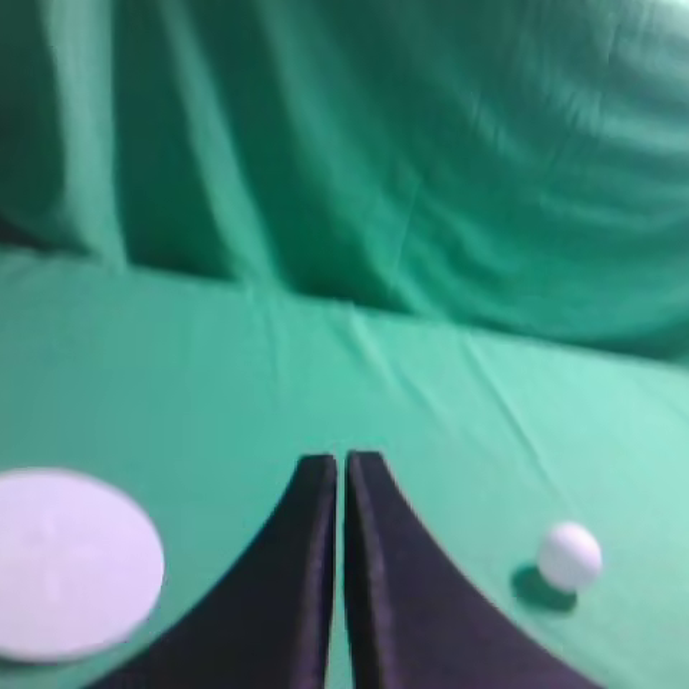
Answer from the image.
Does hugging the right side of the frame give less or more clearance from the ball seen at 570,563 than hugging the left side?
less
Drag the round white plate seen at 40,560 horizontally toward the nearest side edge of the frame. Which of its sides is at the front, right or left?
left
